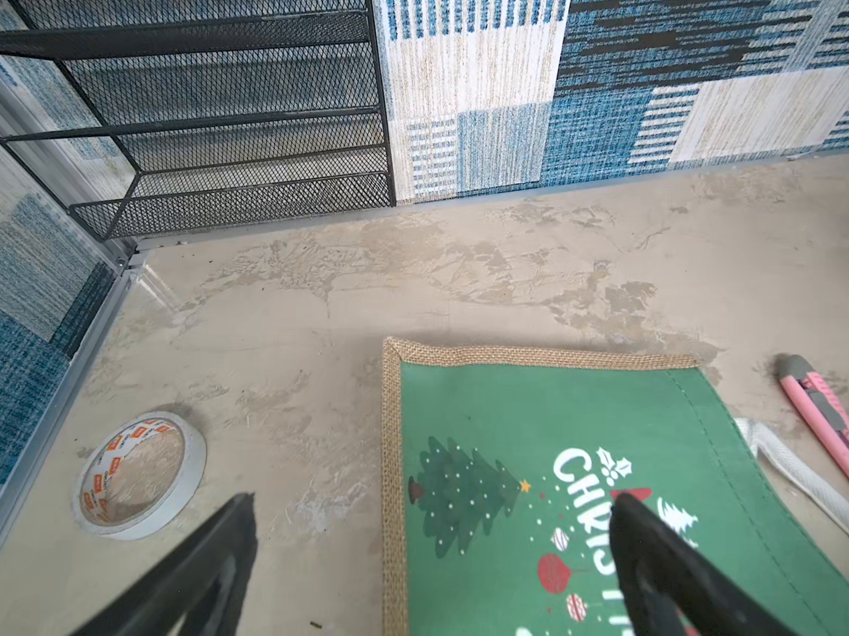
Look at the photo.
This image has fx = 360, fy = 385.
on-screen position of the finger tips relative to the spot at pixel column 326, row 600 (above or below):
above
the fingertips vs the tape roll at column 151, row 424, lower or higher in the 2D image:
lower
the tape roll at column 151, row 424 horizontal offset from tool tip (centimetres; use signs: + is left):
25.8
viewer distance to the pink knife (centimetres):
31.6
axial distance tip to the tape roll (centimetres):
18.6
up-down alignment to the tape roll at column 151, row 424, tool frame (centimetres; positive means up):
-15.3
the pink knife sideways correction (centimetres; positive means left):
-32.9
